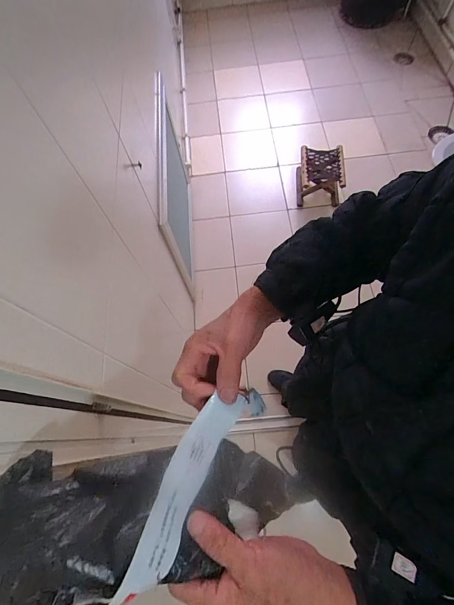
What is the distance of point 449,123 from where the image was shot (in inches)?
69.26

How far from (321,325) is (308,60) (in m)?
2.396

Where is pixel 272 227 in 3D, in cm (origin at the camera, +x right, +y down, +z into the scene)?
(26.2, -43.2, 180.3)

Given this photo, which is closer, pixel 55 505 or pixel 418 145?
pixel 55 505

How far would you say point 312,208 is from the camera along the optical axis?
1.765m

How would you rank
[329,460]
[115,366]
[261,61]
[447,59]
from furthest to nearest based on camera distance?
[261,61]
[447,59]
[115,366]
[329,460]

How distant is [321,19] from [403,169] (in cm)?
126.3

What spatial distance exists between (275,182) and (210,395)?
5.745ft

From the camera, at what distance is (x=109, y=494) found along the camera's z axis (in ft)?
0.851

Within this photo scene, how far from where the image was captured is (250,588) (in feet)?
0.823

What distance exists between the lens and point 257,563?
0.845 feet

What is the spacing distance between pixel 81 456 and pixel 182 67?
250.2 cm

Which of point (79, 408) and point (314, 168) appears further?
point (314, 168)

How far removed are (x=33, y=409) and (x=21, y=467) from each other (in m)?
0.064

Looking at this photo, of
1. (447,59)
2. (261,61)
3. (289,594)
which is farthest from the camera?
(261,61)

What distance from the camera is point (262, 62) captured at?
7.552 feet

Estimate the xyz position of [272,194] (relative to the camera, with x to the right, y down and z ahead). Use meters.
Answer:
(0.264, -0.631, 1.823)

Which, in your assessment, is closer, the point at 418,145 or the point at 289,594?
the point at 289,594

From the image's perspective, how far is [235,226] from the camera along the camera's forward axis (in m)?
1.807

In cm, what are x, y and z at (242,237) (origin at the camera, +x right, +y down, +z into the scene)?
(9.1, -37.5, 179.2)

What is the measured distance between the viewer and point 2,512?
0.770ft

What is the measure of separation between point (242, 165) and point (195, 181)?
412 millimetres

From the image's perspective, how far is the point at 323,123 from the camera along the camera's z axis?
1963 mm
